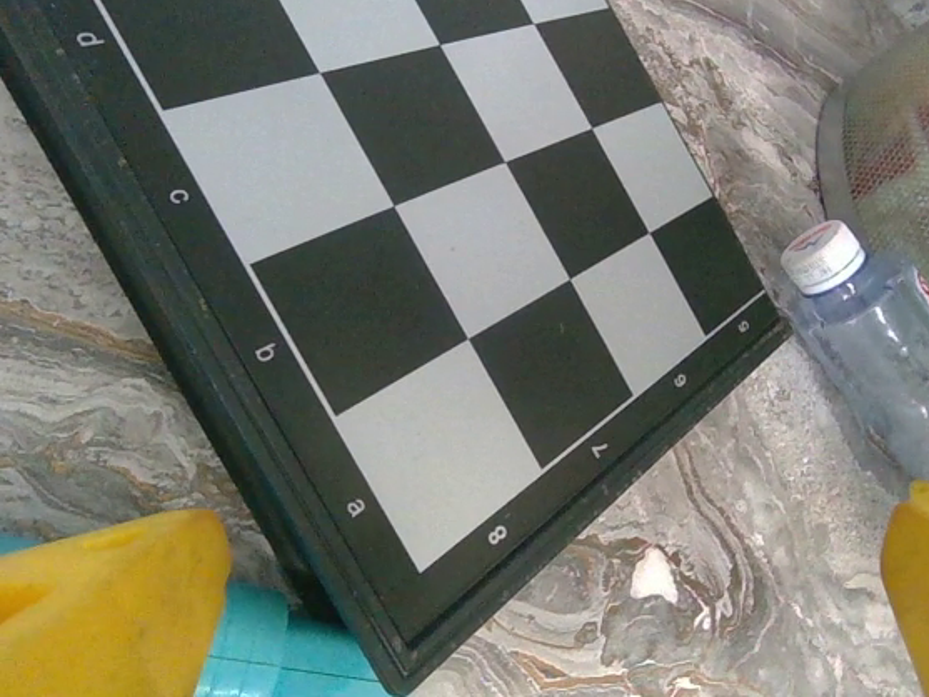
Question: The bottle at pixel (909,372) would end up on which side, left or right, if the picture were turned through 180°?
Answer: left

Question: From the camera's perspective, if the gripper moves sideways to knock the bottle at pixel (909,372) aside, is the gripper side closest to the bottle at pixel (909,372) its right or left?
Answer: right

